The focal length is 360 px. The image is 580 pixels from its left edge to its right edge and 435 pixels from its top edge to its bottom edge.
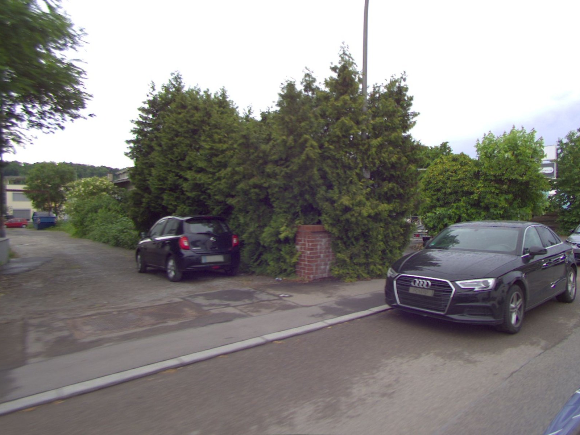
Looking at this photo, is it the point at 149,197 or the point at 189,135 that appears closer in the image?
the point at 189,135

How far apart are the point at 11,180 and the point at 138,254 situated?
84962 mm

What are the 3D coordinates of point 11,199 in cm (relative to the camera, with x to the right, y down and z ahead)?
(-5634, -358, 7414)

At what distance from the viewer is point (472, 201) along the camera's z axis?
14.3 meters

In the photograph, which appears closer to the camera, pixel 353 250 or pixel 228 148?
pixel 353 250

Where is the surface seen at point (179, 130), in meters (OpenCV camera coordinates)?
(-3.94, -3.00, 12.97)

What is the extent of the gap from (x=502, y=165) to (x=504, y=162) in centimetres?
11

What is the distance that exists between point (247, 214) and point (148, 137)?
738 cm

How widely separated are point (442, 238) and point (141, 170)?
38.5 feet

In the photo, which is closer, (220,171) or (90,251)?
(220,171)

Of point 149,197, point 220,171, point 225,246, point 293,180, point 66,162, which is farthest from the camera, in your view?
point 66,162

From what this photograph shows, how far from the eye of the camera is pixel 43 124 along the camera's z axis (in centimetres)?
1042

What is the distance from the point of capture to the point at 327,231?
26.1 ft

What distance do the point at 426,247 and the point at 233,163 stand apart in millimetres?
5200

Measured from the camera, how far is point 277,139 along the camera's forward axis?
726cm

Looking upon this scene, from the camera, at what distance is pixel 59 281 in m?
8.59

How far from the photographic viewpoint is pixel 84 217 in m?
29.8

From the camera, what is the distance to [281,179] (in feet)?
26.9

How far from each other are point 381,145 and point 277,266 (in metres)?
3.66

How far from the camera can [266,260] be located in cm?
900

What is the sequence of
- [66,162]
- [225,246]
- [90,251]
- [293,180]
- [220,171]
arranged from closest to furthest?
[293,180], [225,246], [220,171], [90,251], [66,162]

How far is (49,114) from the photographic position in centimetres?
1002

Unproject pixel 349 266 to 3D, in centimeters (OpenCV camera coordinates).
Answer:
(132, 105, 787)
